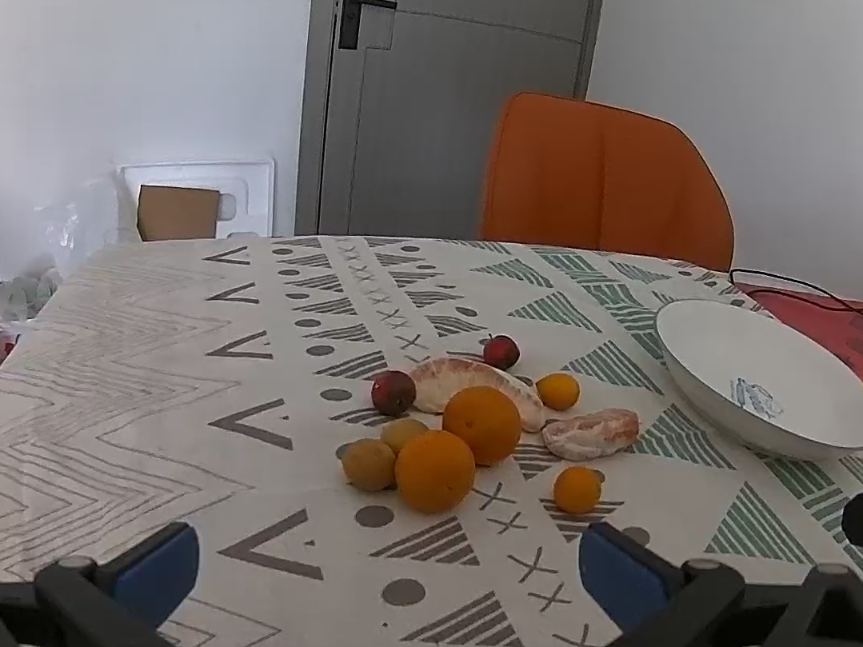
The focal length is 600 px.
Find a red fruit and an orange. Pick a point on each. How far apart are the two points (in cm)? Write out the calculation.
Red fruit: at (391, 389), depth ≈ 33.1 cm
Orange: at (480, 417), depth ≈ 30.2 cm
Difference across the image ≈ 4.8 cm
Depth difference = 33.1 - 30.2 = 2.9 cm
Straight-line distance = sqrt(difference across the image^2 + depth difference^2) = sqrt(4.8^2 + 2.9^2) = 5.6 cm
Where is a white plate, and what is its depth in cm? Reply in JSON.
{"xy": [765, 381], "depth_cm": 42.2}
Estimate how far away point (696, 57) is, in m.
1.17
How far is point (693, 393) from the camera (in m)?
0.36
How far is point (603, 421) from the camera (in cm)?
32.5
